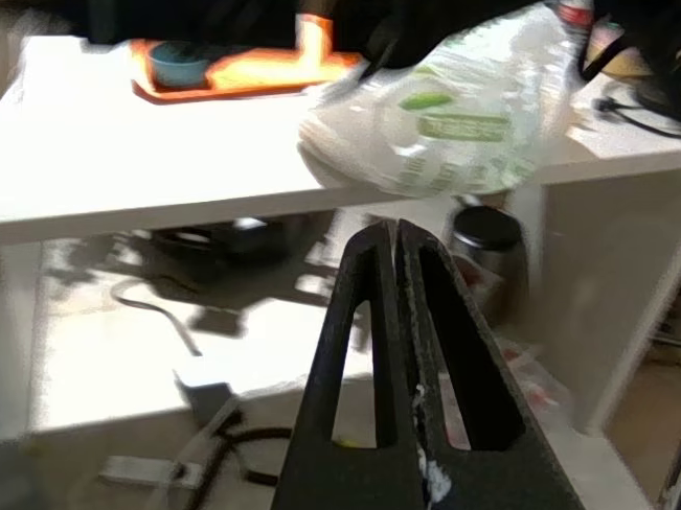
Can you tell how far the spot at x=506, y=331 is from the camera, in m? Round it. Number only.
1.90
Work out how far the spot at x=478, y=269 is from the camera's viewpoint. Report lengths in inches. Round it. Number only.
68
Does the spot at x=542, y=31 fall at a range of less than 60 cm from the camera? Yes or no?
No
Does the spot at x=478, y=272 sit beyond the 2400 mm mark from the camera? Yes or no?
No
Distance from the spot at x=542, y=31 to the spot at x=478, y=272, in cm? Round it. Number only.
75
